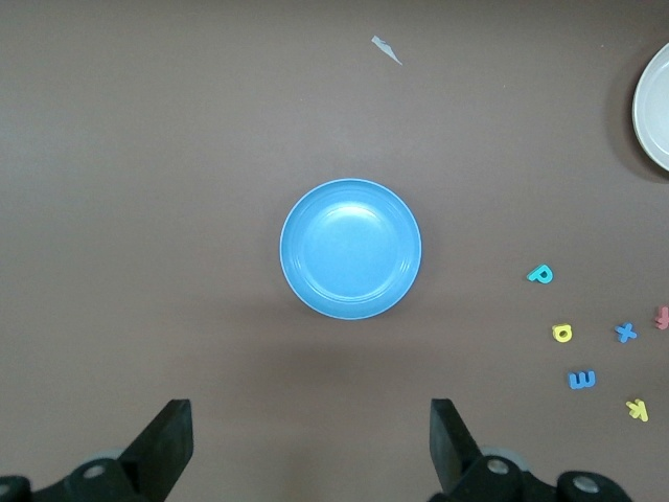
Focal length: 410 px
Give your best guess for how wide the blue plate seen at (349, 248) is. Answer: ~19.5cm
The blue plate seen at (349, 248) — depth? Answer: ~58.3cm
